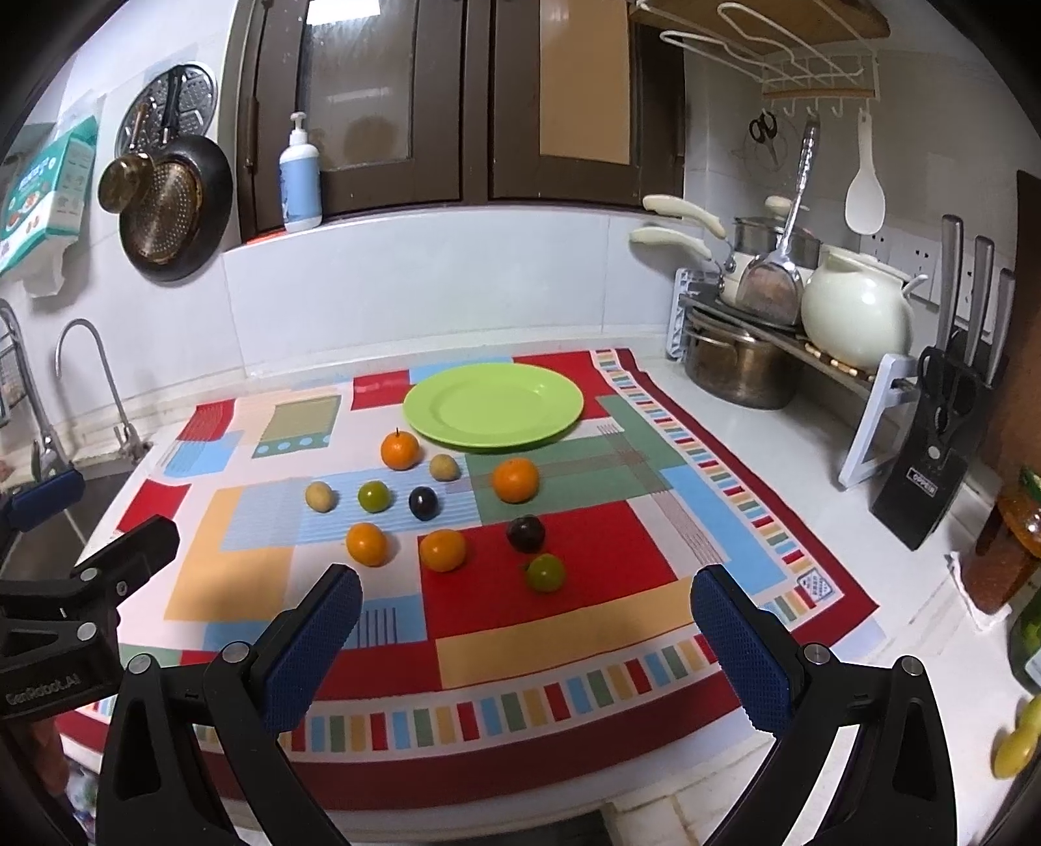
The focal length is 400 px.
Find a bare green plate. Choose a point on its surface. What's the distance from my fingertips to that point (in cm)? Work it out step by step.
Where the fingertips would meet: pixel (529, 557), depth ≈ 12.9 cm
Bare green plate: pixel (493, 405), depth ≈ 49.8 cm
Forward = object depth - fingertip depth = 49.8 - 12.9 = 36.9 cm
Right of the fingertips ≈ -4.2 cm
Down from the fingertips ≈ -8.9 cm
Total distance = sqrt(forward^2 + right^2 + down^2) = sqrt(36.9^2 + (-4.2)^2 + (-8.9)^2) = 38.2 cm
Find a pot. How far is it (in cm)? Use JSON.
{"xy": [742, 365], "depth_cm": 49.6}
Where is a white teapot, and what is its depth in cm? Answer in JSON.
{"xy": [856, 313], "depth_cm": 29.5}
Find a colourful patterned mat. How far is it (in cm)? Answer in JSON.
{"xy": [573, 625], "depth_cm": 24.8}
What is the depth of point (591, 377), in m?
0.583
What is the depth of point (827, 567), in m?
0.271
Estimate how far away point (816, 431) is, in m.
0.472
